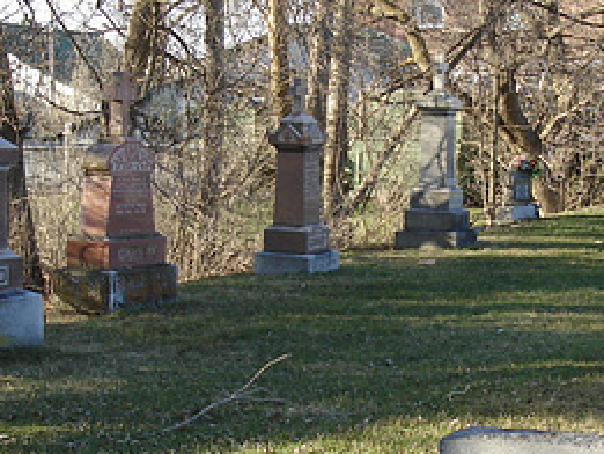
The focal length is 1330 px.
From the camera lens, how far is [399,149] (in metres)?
25.2

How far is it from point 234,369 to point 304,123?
6.84 m

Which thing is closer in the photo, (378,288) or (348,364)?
(348,364)

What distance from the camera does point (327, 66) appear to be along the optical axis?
21022mm

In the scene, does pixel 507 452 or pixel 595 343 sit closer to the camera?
pixel 507 452

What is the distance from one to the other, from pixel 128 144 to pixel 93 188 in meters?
0.66

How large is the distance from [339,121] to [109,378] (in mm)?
13357

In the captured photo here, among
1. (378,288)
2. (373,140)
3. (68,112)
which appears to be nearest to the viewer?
(378,288)

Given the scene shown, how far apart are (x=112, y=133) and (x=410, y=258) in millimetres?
5470

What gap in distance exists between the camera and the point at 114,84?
14.4 meters

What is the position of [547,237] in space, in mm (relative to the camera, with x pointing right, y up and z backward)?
(3948, -166, -21211)

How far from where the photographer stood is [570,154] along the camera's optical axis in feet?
104

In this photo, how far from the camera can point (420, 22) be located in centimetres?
2608

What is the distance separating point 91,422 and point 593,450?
16.4ft

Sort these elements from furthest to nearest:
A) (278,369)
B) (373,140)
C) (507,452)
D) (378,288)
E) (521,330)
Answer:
(373,140) → (378,288) → (521,330) → (278,369) → (507,452)

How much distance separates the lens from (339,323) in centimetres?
1237

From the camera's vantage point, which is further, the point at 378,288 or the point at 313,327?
the point at 378,288

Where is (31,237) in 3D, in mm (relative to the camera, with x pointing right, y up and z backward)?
(-3285, -137, -16348)

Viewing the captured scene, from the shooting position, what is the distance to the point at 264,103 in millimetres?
20319

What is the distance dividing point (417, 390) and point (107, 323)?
14.1ft

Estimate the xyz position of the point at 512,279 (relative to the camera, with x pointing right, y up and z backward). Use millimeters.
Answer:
(2531, -624, -15824)

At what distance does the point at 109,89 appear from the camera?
570 inches

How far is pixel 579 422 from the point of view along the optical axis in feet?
26.7
